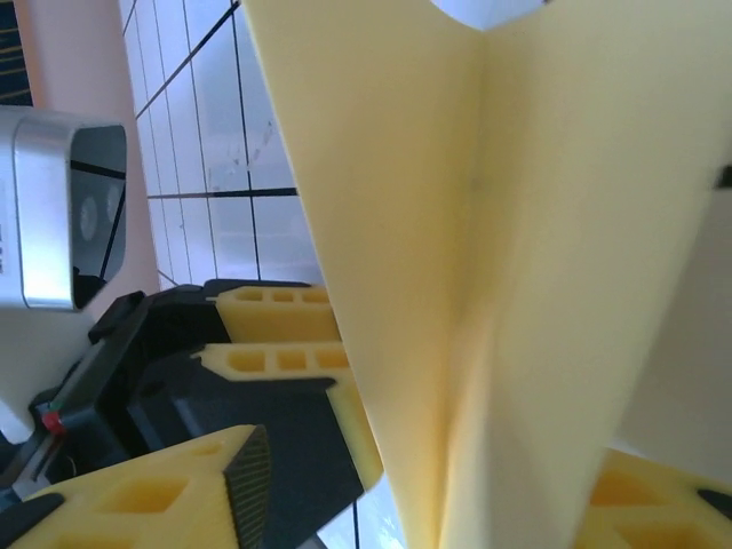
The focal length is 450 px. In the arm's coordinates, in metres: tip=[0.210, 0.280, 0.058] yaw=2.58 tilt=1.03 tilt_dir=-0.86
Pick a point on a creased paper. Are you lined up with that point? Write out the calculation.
Creased paper: pixel (458, 229)
Where the gripper would land if lowered vertically: (514, 393)
Error right in the picture: about -0.021 m
Error up in the picture: about 0.040 m
Picture right, in the arm's axes = (cos(yaw), sin(yaw)) = (cos(2.58), sin(2.58)) = (-0.846, 0.533)
Picture up, in the arm's axes = (-sin(yaw), cos(yaw)) = (-0.533, -0.846)
Move = error right * picture right + error up * picture up = -0.021 * (-0.846, 0.533) + 0.040 * (-0.533, -0.846) = (-0.004, -0.045) m
Goal = tip + move = (0.210, 0.280) + (-0.004, -0.045) = (0.206, 0.235) m
Length of the move = sqrt((-0.004)^2 + (-0.045)^2) = 0.045 m
Lined up (within 0.02 m)? 0.045 >= 0.02, so no
